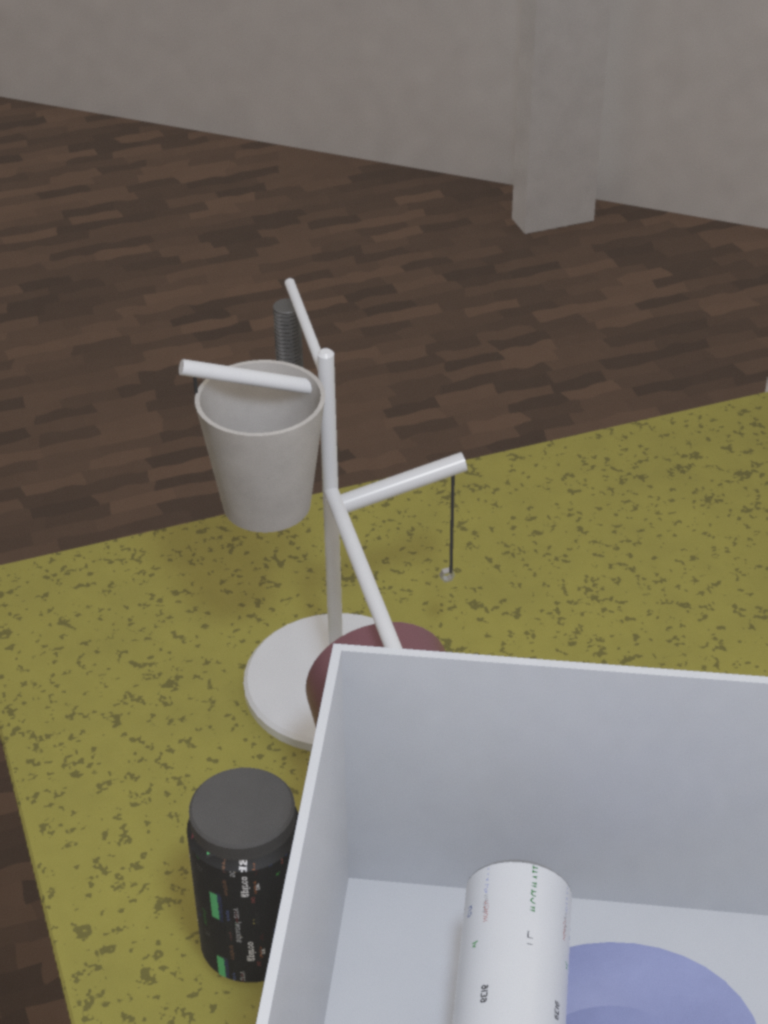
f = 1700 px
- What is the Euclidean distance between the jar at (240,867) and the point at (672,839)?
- 11.2 inches
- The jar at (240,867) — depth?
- 40.7 inches
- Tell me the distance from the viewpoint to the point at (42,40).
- 157.9 inches
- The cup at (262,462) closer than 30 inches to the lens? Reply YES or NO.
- NO
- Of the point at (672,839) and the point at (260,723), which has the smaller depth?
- The point at (672,839)
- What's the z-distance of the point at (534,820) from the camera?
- 43.8 inches
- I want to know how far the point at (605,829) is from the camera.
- 43.7 inches
